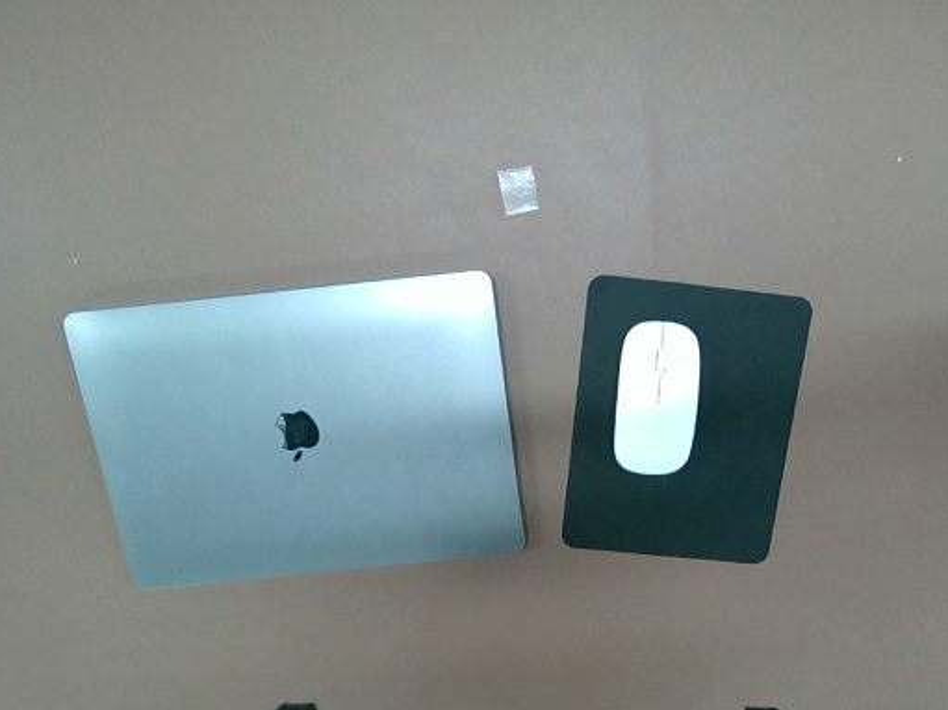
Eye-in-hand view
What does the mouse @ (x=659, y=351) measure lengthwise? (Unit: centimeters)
Approximately 11.5cm.
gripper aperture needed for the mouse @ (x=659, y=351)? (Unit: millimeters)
Maybe 59mm.
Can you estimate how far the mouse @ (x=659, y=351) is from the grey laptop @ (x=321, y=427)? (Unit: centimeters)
25.1cm or so.
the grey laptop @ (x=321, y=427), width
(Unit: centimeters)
Probably around 20.9cm.
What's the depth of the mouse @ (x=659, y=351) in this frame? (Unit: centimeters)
Somewhere near 52.4cm.
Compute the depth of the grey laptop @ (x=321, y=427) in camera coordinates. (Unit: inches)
Roughly 20.5in from the viewpoint.
